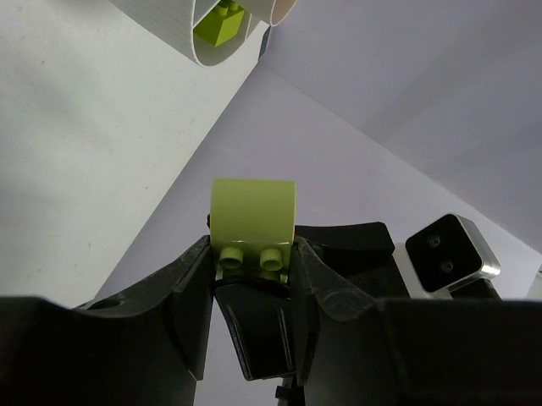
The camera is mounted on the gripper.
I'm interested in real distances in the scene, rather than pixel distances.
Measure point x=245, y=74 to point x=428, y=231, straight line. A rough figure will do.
65 centimeters

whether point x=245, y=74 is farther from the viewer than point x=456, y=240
yes

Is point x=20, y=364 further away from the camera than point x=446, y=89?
no

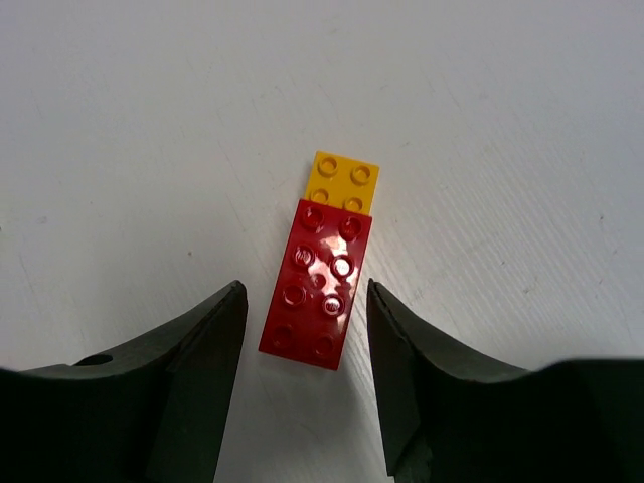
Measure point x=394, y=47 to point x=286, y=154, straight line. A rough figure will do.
9 centimeters

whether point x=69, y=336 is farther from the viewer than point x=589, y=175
no

